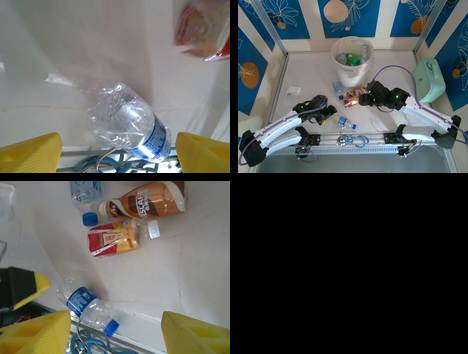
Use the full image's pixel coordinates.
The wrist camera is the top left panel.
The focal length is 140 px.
**Say how much deeper the point at 163,58 sits than the point at 33,135. Answer in centimetres. Roughly is fine. Format: JSON**
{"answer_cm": 3}

**the depth at the point at 148,74? Answer in centimetres. Roughly is fine. Format: JSON**
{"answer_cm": 18}

**Relative to the camera, is the point at 109,7 farther off than the point at 99,71? Format: JSON**
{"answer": false}

**Please tell me the depth of the point at 205,37 as seen from the camera. Answer in centimetres. Roughly is fine. Format: JSON**
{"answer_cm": 14}

**How much distance separates the camera from the point at 66,109? Answer in centimetres. Roughly is fine. Format: JSON**
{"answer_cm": 15}

**How much distance lies between the point at 66,109 and the point at 33,135, point to point? Answer in centimetres. Roughly is fine. Format: JSON**
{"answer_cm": 4}

